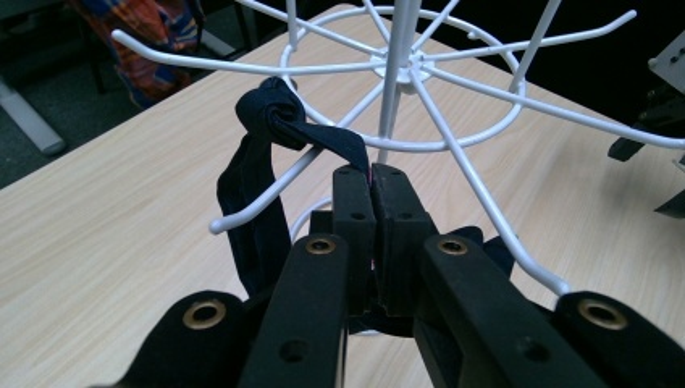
how far behind the surface at (361, 253), depth-wise, is the surface at (55, 172)? In millimeters, please. No need to be exact. Reply in plain English. I'd say 267 millimeters.
Which is further off, the surface at (76, 340) or the surface at (251, 144)? Reply in plain English. The surface at (76, 340) is deeper.
What's the z-distance of the surface at (419, 262) from the camera? In millimeters, please. No need to be exact. Reply in plain English. About 81 millimeters from the camera.
How far away from the viewer does the surface at (23, 81) sit? In millimeters, please. No need to be exact. Reply in plain English. Its depth is about 1416 millimeters.
Tell me the distance between the surface at (23, 81) and the surface at (76, 340). In millimeters, please. No need to be exact. Reply in plain English. That's roughly 1690 millimeters.
